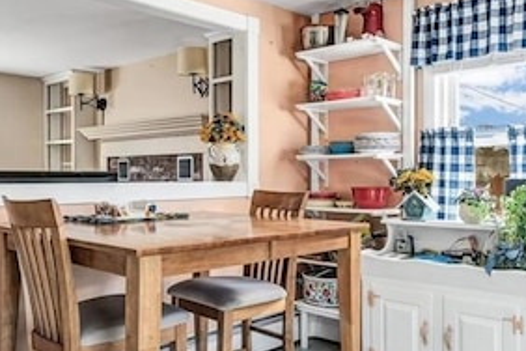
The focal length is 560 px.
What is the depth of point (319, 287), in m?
3.551
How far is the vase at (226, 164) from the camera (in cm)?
336.7
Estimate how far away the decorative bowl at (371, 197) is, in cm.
341.0
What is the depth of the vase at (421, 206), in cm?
304.5
